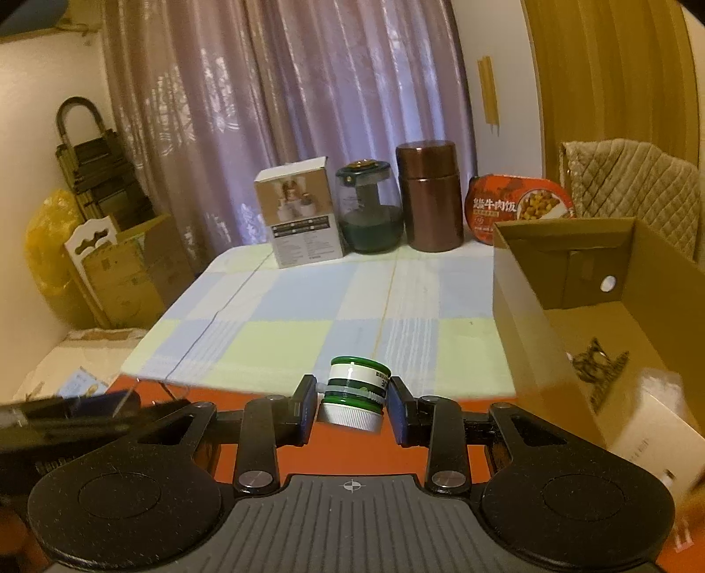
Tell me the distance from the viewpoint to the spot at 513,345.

~301mm

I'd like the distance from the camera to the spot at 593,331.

~332mm

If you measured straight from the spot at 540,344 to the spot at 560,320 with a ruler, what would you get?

~206mm

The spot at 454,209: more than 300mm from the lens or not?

yep

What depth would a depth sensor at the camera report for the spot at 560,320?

~365mm

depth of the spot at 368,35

~1045mm

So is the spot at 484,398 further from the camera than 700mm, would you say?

nope

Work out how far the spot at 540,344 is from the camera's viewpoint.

~210mm

